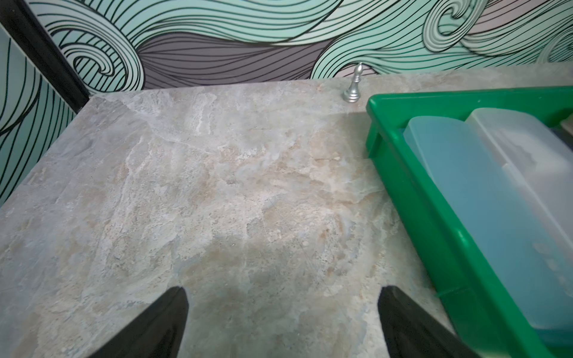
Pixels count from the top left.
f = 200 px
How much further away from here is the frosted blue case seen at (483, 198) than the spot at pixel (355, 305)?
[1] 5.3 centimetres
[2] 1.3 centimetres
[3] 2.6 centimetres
3
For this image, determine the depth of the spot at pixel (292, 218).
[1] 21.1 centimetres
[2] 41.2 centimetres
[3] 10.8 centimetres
1
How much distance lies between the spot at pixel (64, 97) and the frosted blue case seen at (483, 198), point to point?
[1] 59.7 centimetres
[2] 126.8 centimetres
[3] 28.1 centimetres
1
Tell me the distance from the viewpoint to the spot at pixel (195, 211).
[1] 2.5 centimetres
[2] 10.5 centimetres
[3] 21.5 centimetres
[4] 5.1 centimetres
3
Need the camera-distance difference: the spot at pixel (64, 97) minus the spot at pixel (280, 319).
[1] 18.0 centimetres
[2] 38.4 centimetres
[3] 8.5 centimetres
1
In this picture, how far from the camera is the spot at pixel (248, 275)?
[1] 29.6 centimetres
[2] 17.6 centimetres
2
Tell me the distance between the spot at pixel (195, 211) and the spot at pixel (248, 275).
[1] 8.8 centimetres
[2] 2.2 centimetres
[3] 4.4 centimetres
1
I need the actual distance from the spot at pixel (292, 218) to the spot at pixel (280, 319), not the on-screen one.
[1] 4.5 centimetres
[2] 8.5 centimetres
2
